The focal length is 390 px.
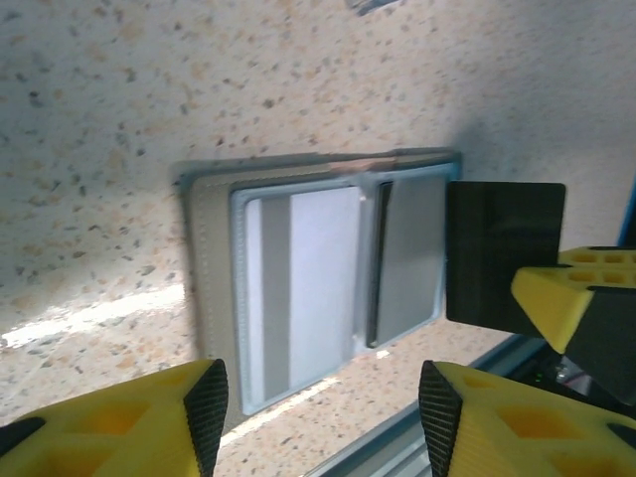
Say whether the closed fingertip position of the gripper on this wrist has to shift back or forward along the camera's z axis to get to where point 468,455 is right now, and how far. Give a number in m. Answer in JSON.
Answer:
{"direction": "back", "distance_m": 0.028}

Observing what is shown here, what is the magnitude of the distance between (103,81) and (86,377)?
0.090 m

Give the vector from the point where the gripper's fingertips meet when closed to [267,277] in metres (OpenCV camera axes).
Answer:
(-0.020, -0.019, 0.051)

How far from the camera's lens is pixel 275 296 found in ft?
0.488

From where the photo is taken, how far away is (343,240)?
16.4 cm

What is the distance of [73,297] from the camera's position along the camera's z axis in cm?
11.4

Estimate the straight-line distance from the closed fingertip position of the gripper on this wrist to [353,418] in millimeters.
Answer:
148

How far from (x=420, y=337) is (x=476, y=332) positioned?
0.078m

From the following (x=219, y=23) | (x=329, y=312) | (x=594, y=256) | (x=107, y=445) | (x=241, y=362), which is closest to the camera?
(x=107, y=445)

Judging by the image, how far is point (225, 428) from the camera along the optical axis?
0.517 ft

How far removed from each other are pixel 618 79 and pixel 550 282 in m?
0.295

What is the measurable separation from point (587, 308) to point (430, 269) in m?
0.074

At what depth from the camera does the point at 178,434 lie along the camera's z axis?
65 millimetres

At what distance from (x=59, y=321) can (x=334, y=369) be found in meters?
0.116

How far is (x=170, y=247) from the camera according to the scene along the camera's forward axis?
129mm

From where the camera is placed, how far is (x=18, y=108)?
0.095 m

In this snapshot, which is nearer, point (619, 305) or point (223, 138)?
point (223, 138)

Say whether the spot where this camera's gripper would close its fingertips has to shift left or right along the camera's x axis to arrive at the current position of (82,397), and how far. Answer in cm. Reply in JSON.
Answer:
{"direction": "left", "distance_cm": 4.4}

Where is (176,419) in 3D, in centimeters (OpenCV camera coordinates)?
(-2.4, 3.0, 6.4)

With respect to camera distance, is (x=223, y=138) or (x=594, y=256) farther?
(x=594, y=256)

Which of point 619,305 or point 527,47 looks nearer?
point 619,305

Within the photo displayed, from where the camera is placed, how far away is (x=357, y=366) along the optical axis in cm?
21.2

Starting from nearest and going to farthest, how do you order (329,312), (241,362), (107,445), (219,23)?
(107,445) < (219,23) < (241,362) < (329,312)

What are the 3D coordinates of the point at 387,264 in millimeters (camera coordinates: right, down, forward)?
(33, 13, 187)

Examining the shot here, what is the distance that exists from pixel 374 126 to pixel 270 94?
0.182 ft

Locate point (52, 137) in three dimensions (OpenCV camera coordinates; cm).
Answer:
(-7.0, -2.6, 10.1)

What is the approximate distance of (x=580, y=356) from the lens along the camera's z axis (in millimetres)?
172
